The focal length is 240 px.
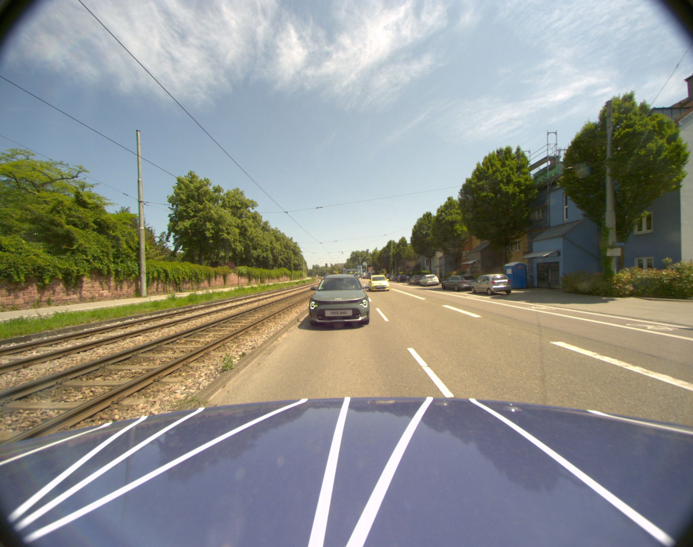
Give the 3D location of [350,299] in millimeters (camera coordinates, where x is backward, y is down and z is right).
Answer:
(-6983, 668, 76)

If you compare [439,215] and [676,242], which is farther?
[439,215]

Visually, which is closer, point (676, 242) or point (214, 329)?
point (214, 329)

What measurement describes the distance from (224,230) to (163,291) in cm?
1387

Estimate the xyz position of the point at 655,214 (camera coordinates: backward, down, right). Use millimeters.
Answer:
(-14178, -3610, 17939)

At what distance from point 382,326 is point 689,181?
19.4 metres

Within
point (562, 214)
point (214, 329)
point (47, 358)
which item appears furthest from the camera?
point (562, 214)

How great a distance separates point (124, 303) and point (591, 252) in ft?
103

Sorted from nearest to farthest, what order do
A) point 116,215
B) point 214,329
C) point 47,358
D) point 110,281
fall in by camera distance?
1. point 47,358
2. point 214,329
3. point 110,281
4. point 116,215

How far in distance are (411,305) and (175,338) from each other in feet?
31.6

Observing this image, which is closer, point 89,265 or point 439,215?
point 89,265

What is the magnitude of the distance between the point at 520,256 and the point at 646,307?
52.6 ft

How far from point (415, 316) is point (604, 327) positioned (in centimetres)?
542

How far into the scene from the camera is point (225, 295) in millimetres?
18099

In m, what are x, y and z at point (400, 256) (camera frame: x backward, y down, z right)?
(-63.73, -5.28, 13.88)

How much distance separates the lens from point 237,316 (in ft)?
32.0

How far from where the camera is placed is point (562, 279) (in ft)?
53.1

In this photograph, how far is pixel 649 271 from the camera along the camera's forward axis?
43.0ft

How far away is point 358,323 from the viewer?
6857 millimetres

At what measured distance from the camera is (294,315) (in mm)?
10512

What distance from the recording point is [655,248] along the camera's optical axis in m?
14.2

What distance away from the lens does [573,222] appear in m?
18.3

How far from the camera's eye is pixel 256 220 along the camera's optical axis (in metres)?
47.6
